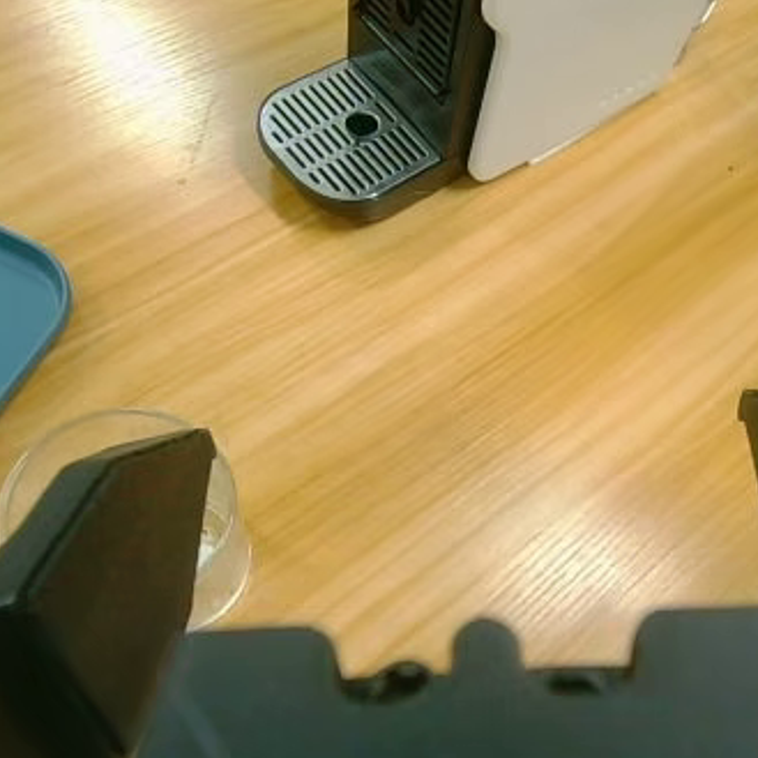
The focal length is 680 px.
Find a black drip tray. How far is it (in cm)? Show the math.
Position in the image: (330, 127)
Edges: (291, 85), (388, 190)
Size in the image = √((388 - 291)² + (190 - 85)²) = 143 px
Physical size ≈ 8.1 cm
Distance = focal length · physical size / size in the image = 680 · 8.1 / 143 = 38.5 cm
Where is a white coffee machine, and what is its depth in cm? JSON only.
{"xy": [514, 10], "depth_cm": 29.9}
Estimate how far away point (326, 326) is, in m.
0.36
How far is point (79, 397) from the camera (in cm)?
31.9
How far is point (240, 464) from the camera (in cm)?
32.4
